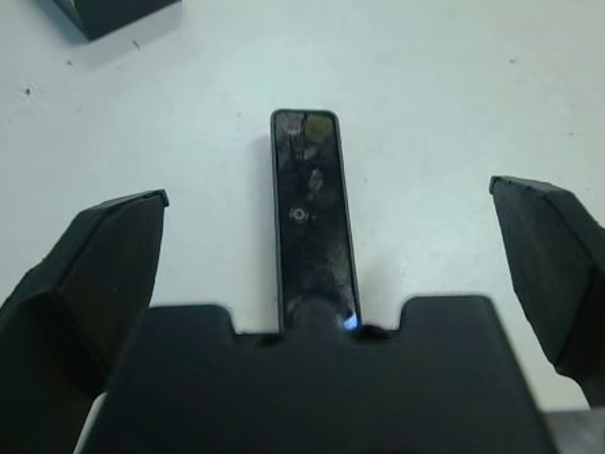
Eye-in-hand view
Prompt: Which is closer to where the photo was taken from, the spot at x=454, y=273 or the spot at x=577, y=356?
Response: The spot at x=577, y=356.

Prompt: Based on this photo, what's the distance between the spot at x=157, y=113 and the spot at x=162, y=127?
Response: Approx. 0.7 cm.

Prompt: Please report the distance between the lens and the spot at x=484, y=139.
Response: Approx. 18.3 cm.

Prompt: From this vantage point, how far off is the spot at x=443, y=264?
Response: Approx. 16.0 cm.

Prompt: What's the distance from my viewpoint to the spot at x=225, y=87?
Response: Approx. 17.7 cm.

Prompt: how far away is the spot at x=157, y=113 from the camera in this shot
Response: Approx. 16.9 cm.

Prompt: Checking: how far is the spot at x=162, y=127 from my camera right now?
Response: Approx. 16.7 cm.

